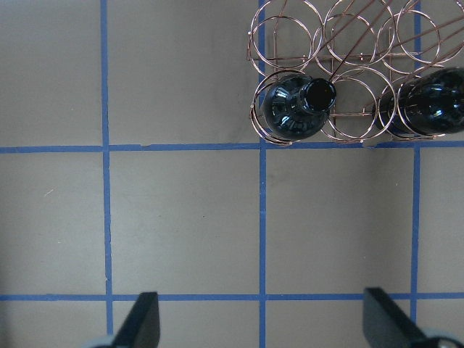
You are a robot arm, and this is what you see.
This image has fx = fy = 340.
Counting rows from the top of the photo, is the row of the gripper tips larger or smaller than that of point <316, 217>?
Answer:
larger
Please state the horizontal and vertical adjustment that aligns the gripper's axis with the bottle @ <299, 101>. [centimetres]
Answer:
right 4.3 cm, up 10.8 cm
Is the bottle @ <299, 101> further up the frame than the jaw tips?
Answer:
yes
